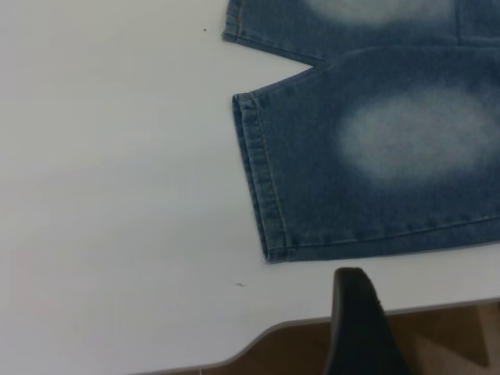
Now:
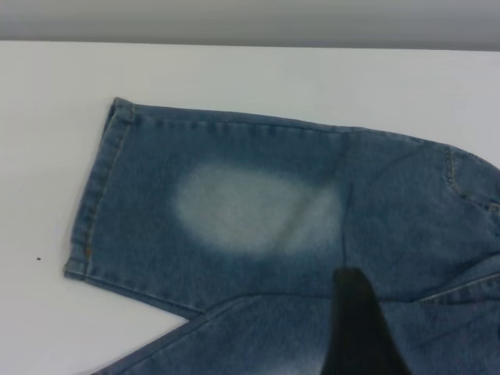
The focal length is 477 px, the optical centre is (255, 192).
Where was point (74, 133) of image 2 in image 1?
out of view
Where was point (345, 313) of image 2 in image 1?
on the gripper
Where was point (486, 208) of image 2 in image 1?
out of view
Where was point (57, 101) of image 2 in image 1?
out of view
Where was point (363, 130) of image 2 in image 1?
out of view
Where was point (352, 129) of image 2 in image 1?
out of view
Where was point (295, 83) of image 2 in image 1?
out of view
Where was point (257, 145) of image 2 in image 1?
out of view
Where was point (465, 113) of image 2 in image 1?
out of view
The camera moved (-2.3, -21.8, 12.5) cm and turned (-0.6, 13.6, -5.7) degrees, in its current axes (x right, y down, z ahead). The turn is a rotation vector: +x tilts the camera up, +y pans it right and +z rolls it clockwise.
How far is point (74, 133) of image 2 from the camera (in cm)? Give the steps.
Match in image 1: out of view, so can't triangulate
Depth ≈ 45.2 cm
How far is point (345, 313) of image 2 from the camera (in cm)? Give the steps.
Match in image 1: it moves with the camera, so can't triangulate
Depth ≈ 10.1 cm
